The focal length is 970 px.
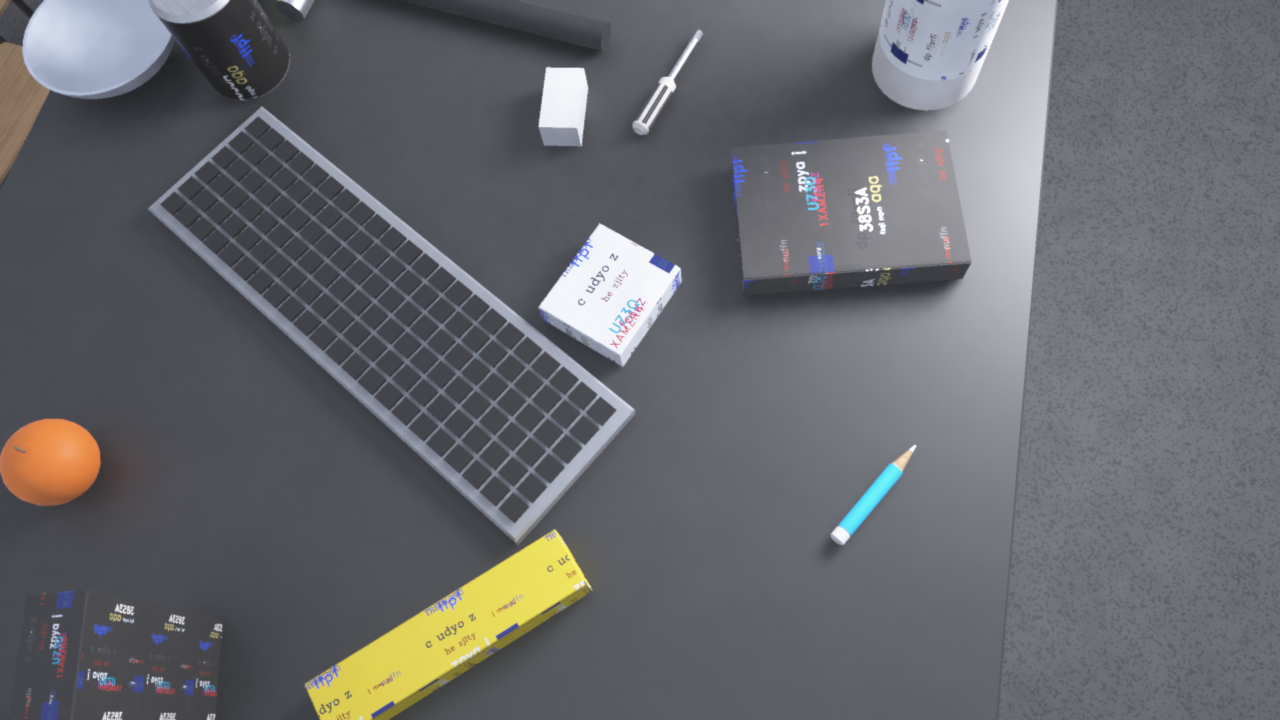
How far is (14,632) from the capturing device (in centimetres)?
71.0

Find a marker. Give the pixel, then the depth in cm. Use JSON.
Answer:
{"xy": [870, 499], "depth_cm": 68.7}

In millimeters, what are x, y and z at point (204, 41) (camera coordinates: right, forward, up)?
(-353, 785, 258)

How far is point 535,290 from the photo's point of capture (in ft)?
2.55

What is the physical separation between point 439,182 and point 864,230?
1.161ft

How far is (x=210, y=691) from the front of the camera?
26.57 inches

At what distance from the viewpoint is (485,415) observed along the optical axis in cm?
72.5

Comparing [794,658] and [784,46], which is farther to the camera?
[784,46]

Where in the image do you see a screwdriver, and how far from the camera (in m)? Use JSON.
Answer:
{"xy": [662, 92], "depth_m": 0.816}

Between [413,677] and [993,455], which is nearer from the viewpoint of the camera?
[413,677]

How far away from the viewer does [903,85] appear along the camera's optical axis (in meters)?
0.79

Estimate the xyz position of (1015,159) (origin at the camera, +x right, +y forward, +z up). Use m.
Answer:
(0.305, 0.787, 0.163)

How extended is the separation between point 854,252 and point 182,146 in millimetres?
587

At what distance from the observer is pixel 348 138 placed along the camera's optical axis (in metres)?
0.84

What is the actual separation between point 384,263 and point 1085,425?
3.582 ft

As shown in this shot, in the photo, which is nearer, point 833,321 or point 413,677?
point 413,677

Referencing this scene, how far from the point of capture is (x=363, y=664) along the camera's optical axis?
2.127 feet

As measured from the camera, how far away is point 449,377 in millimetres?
738

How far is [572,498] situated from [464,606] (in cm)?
11.1
